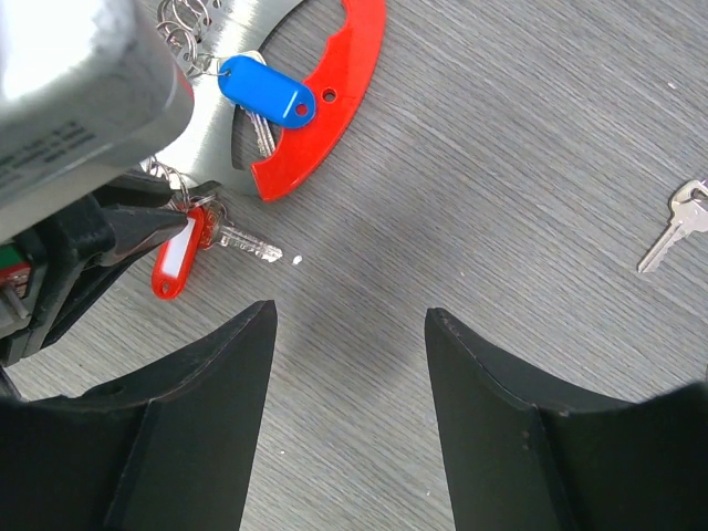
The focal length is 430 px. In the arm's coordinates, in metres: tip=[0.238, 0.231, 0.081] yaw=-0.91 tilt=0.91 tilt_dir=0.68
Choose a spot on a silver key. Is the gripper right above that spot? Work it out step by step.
Silver key: pixel (689, 216)
Going straight down, the gripper lands at: (352, 306)
Error right in the picture ≈ 0.167 m
Error up in the picture ≈ 0.047 m
Picture right, in the arm's axes = (cos(yaw), sin(yaw)) = (cos(-0.91), sin(-0.91)) = (0.614, -0.790)
Picture up, in the arm's axes = (-sin(yaw), cos(yaw)) = (0.790, 0.614)
Move = error right × picture right + error up × picture up = 0.167 × (0.614, -0.790) + 0.047 × (0.790, 0.614) = (0.140, -0.103) m
New position = tip + move = (0.238, 0.231) + (0.140, -0.103) = (0.378, 0.128) m
Distance to move = √(0.140² + (-0.103)²) = 0.174 m
Lined up (within 0.02 m)? 0.174 ≥ 0.02, so no
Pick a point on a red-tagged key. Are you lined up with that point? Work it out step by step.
Red-tagged key: pixel (175, 259)
Going straight down, the gripper lands at: (352, 306)
Error right in the picture ≈ -0.082 m
Error up in the picture ≈ 0.022 m
Picture right, in the arm's axes = (cos(yaw), sin(yaw)) = (cos(-0.91), sin(-0.91)) = (0.614, -0.790)
Picture up, in the arm's axes = (-sin(yaw), cos(yaw)) = (0.790, 0.614)
Move = error right × picture right + error up × picture up = -0.082 × (0.614, -0.790) + 0.022 × (0.790, 0.614) = (-0.033, 0.078) m
New position = tip + move = (0.238, 0.231) + (-0.033, 0.078) = (0.205, 0.309) m
Distance to move = √((-0.033)² + 0.078²) = 0.085 m
Lined up (within 0.02 m)? 0.085 ≥ 0.02, so no
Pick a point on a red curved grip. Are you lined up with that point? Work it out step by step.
Red curved grip: pixel (340, 77)
Going straight down, the gripper lands at: (352, 306)
Error right in the picture ≈ -0.007 m
Error up in the picture ≈ 0.112 m
Picture right, in the arm's axes = (cos(yaw), sin(yaw)) = (cos(-0.91), sin(-0.91)) = (0.614, -0.790)
Picture up, in the arm's axes = (-sin(yaw), cos(yaw)) = (0.790, 0.614)
Move = error right × picture right + error up × picture up = -0.007 × (0.614, -0.790) + 0.112 × (0.790, 0.614) = (0.084, 0.074) m
New position = tip + move = (0.238, 0.231) + (0.084, 0.074) = (0.322, 0.305) m
Distance to move = √(0.084² + 0.074²) = 0.112 m
Lined up (within 0.02 m)? 0.112 ≥ 0.02, so no
